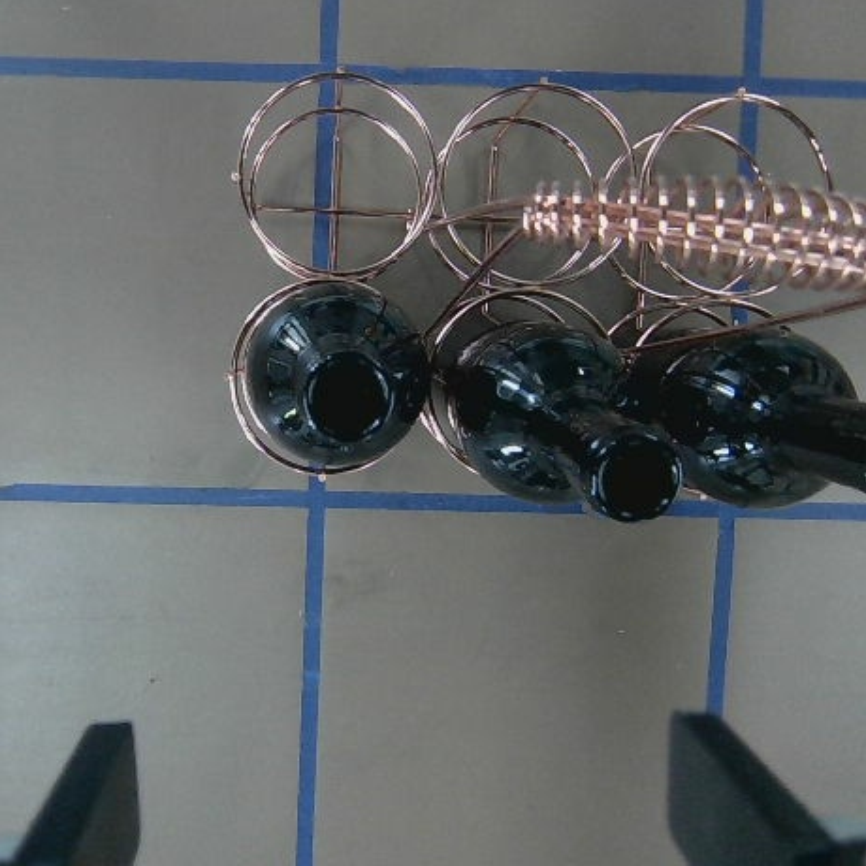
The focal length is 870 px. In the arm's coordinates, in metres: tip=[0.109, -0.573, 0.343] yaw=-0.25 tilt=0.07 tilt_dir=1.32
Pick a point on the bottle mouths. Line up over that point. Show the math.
Bottle mouths: pixel (351, 396)
Going straight down, the gripper lands at: (355, 503)
Error right in the picture ≈ -0.006 m
Error up in the picture ≈ 0.063 m
Picture right, in the arm's axes = (cos(yaw), sin(yaw)) = (cos(-0.25), sin(-0.25)) = (0.969, -0.247)
Picture up, in the arm's axes = (-sin(yaw), cos(yaw)) = (0.247, 0.969)
Move = error right · picture right + error up · picture up = -0.006 · (0.969, -0.247) + 0.063 · (0.247, 0.969) = (0.010, 0.063) m
Target = tip + move = (0.109, -0.573) + (0.010, 0.063) = (0.119, -0.510) m
Length of the move = √(0.010² + 0.063²) = 0.064 m
Lined up to begin with (within 0.02 m)? 0.064 ≥ 0.02, so no
